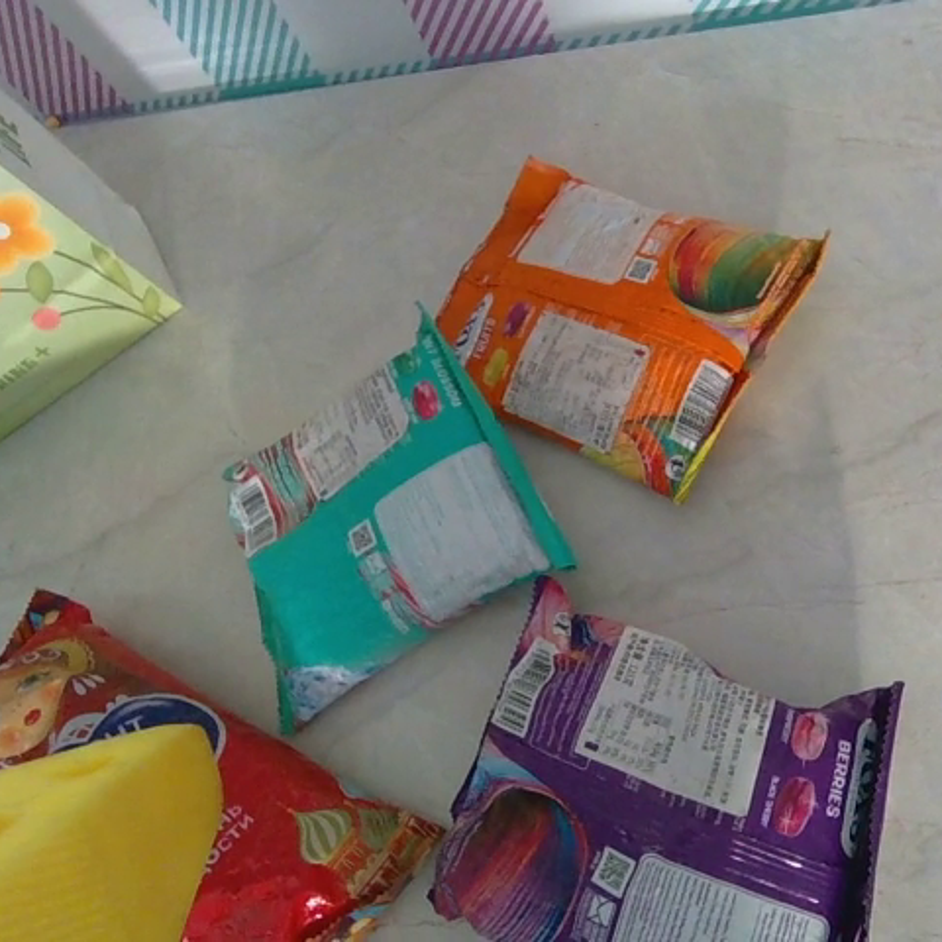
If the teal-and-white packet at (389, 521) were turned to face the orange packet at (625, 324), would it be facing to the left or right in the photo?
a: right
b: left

a

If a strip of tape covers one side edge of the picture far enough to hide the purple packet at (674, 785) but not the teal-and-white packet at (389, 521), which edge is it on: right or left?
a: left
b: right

b

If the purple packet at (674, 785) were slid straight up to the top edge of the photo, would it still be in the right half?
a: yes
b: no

a

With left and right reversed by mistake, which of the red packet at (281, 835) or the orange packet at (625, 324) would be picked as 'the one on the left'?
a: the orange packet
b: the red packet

a

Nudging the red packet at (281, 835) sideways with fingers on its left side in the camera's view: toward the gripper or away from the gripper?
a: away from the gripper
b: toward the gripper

b

